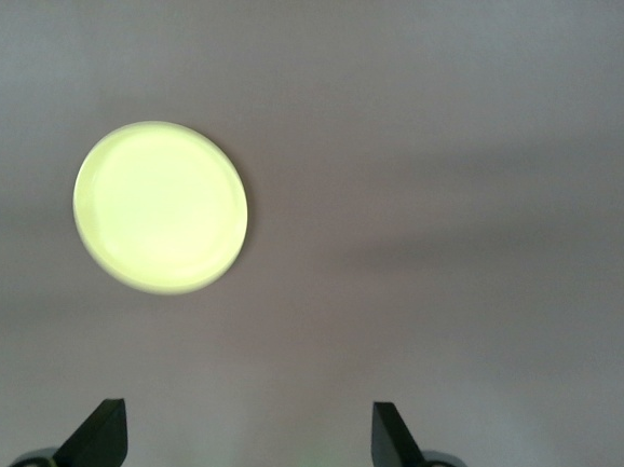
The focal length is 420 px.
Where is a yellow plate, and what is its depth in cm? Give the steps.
Location: (160, 204)
Opposite edges: (73, 208), (246, 208)
Apparent size = 246 − 73 = 173 px
Real size ≈ 18.4 cm
Distance = focal length × real size / apparent size = 420 × 18.4 / 173 = 44.7 cm
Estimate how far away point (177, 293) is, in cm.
50.1
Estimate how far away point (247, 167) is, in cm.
44.5
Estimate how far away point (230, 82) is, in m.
0.412
